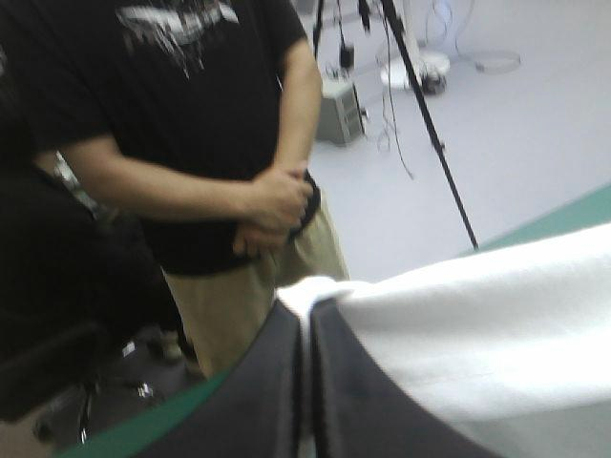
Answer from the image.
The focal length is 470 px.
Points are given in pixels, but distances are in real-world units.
Estimate the distance that separates the spot at pixel (439, 360) and the spot at pixel (499, 125). Approximately 260.3 centimeters.
Camera distance of the spot at pixel (439, 360)? Approximately 13.2 centimeters.
Estimate how far from the lens the spot at pixel (92, 46) is. Approximately 66.2 centimeters.
the depth at the spot at pixel (136, 409)? Approximately 184.0 centimeters.
